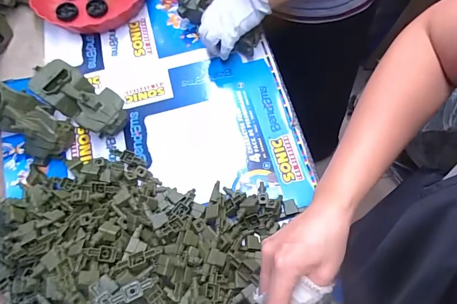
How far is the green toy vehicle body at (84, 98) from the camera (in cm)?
58.6
